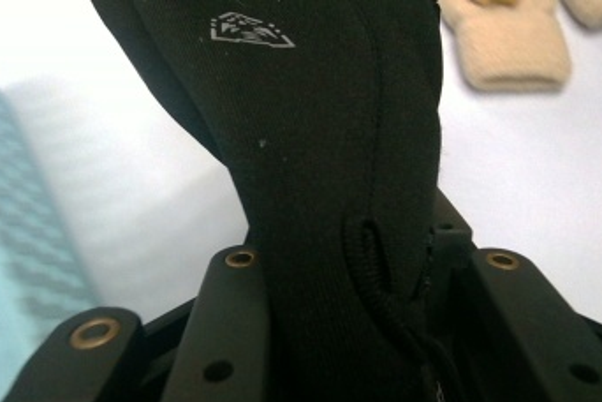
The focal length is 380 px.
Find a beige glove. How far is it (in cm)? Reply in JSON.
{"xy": [513, 53], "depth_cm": 24.8}
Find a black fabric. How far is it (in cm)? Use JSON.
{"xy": [340, 244], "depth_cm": 6.7}
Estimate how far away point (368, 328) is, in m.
0.07
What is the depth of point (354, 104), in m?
0.08
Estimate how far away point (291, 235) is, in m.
0.07
